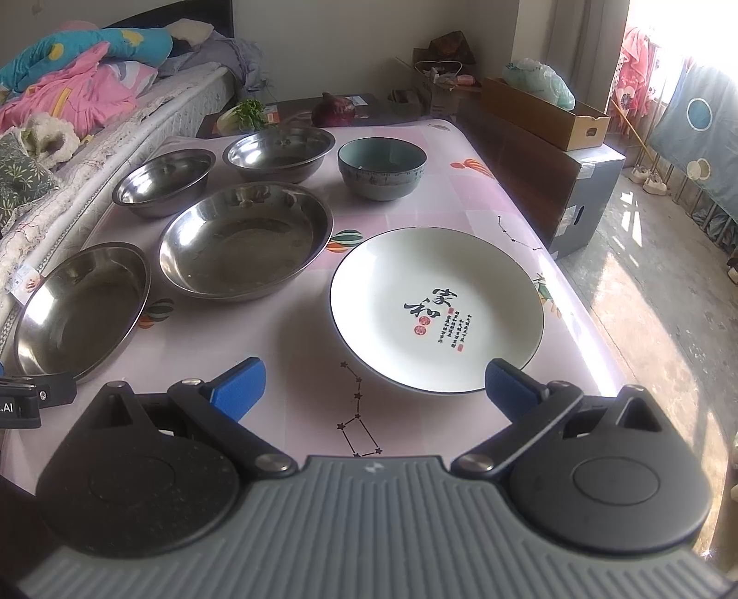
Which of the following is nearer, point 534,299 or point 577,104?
point 534,299

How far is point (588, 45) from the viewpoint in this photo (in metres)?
1.021

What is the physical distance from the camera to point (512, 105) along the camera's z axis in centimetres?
95.2

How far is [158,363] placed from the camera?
26.3 cm

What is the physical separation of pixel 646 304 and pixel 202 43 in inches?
92.05

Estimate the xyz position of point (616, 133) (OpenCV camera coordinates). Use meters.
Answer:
(1.709, -1.039, 1.817)

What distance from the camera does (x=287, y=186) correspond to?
1.284ft

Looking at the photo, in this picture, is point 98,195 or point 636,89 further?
point 636,89

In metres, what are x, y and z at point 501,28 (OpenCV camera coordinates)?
(0.616, -1.212, 1.245)

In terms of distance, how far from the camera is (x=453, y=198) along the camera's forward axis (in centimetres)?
45.9

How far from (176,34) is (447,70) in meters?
1.459

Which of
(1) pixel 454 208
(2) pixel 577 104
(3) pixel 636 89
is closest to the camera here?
(1) pixel 454 208

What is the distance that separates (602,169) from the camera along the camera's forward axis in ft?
2.895

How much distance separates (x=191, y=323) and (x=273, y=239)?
0.438 feet

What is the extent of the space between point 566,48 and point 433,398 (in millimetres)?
1677

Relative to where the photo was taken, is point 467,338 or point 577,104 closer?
point 467,338

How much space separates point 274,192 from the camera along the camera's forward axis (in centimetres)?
39.6

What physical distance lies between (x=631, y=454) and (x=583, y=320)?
0.315 metres

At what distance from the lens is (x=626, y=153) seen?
186.3 cm

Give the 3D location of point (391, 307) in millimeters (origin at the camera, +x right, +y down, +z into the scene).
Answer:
(16, 23, 309)

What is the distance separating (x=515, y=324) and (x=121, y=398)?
0.288 meters

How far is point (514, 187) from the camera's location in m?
1.075

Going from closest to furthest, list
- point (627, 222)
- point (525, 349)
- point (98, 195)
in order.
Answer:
point (525, 349)
point (98, 195)
point (627, 222)
